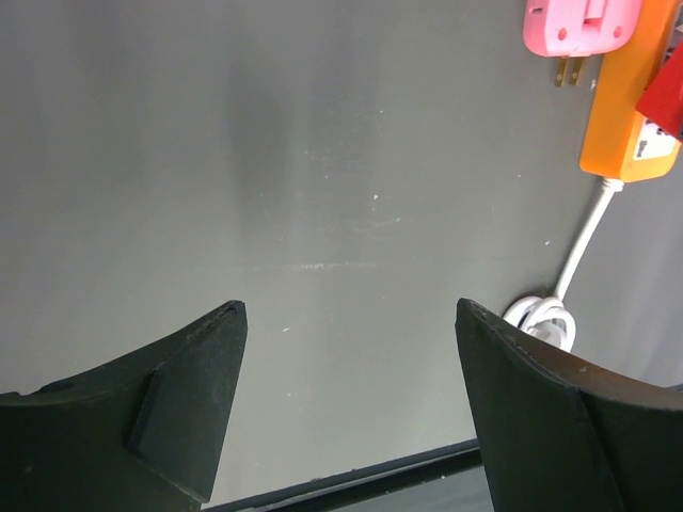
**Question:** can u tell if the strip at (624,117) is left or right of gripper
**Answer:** It's right for the strip at (624,117).

